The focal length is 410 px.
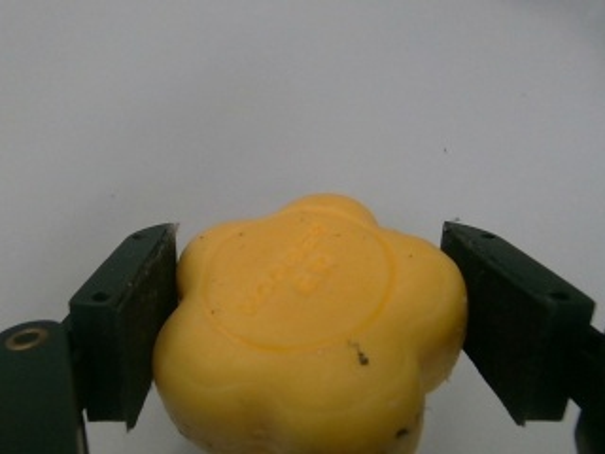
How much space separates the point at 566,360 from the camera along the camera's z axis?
71mm

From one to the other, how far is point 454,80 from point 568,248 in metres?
0.081

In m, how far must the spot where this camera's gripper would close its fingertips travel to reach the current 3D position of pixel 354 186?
0.054

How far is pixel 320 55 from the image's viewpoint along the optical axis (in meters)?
0.184

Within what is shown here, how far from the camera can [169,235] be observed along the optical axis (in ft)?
0.292

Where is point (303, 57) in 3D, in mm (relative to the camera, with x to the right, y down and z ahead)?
(0, -75, 183)

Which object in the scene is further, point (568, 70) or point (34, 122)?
point (568, 70)

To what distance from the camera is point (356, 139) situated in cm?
16.6

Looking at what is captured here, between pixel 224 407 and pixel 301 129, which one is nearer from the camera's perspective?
pixel 224 407

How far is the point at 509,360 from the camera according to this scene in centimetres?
7.8

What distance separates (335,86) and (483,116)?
0.200 ft

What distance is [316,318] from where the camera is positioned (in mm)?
70

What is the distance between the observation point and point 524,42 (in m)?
0.191

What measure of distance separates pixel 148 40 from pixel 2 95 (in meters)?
0.069

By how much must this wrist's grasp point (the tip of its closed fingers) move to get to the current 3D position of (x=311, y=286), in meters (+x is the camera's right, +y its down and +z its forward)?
(0.002, 0.003, -0.039)

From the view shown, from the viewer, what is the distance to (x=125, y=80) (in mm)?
174

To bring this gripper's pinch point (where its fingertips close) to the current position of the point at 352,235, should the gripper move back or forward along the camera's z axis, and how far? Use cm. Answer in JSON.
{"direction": "back", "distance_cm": 3.1}

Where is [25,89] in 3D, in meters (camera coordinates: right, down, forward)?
(-0.123, -0.061, 0.171)

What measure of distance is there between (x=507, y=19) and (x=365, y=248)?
0.172 m

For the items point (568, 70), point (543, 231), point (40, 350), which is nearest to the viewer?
point (40, 350)

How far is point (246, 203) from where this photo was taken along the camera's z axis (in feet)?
0.501

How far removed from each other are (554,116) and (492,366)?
134 mm

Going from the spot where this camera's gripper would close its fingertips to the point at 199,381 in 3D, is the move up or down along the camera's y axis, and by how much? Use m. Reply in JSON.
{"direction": "down", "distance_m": 0.018}

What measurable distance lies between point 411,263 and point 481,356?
25mm

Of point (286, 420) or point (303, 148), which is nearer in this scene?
point (286, 420)

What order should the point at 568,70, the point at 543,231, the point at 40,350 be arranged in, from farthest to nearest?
the point at 568,70 → the point at 543,231 → the point at 40,350

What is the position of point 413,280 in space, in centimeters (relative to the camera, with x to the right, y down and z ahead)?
(2.0, 1.0, 7.7)
